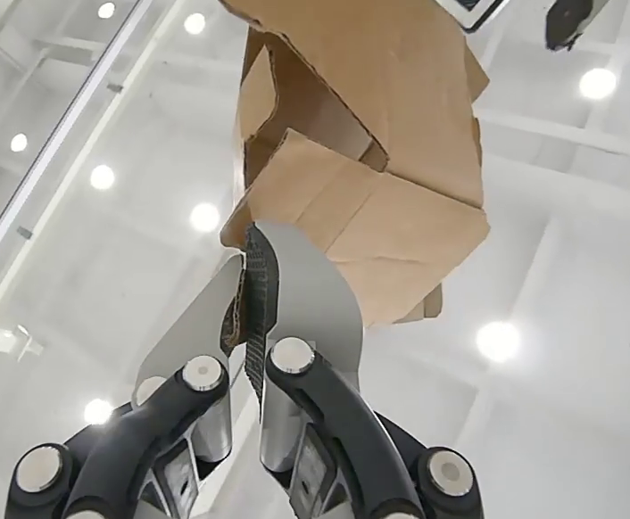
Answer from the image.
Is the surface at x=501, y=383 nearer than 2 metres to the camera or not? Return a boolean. false
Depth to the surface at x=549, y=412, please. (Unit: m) 3.38 metres
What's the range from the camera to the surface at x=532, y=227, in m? 3.79 metres
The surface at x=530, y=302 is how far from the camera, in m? 3.61 metres
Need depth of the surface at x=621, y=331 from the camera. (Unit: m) 3.46 metres
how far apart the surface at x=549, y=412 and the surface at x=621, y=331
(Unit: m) 0.86 metres
